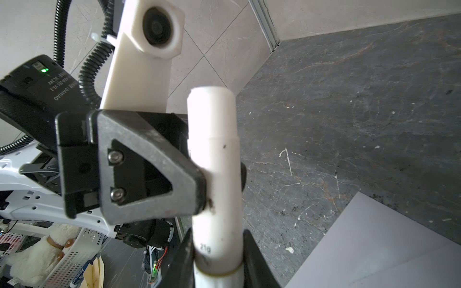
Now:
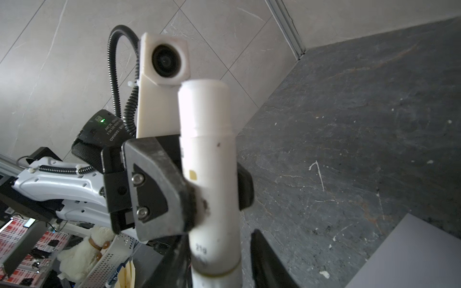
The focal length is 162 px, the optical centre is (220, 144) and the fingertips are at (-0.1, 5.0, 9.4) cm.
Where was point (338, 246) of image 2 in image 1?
[302, 224]
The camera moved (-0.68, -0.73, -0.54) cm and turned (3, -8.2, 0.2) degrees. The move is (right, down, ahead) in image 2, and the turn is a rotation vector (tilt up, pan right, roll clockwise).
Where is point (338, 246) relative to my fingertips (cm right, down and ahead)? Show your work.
Same point in image 1: (302, 224)
Lens distortion: small
With the camera's turn undone = (302, 224) rotated by (-3, 8.2, -0.2) degrees = (337, 243)
Disparity in y = 243 − 246 = -3 px, too small to triangulate
Depth ≈ 25.1 cm
Right of the camera ≈ 18.5 cm
Down from the camera ≈ 15.0 cm
Offset = (right, down, depth) − fingertips = (18.5, 15.0, 25.1) − (-0.1, 5.0, 9.4) = (18.6, 10.0, 15.7) cm
If I closed now, would that point be between the fingertips? no
